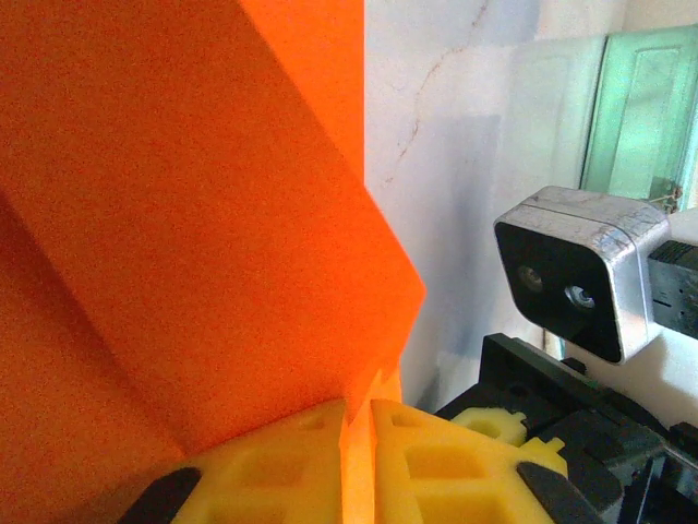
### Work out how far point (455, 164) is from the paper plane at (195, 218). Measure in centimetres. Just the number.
10.7

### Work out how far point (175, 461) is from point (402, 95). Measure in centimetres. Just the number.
9.3

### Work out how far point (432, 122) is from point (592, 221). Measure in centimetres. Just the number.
5.2

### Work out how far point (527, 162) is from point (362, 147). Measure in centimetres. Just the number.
17.4

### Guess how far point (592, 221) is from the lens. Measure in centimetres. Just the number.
11.8

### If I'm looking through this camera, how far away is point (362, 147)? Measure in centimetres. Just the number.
8.9

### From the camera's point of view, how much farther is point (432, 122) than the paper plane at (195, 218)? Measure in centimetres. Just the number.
6.5

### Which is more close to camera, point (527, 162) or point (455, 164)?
point (455, 164)

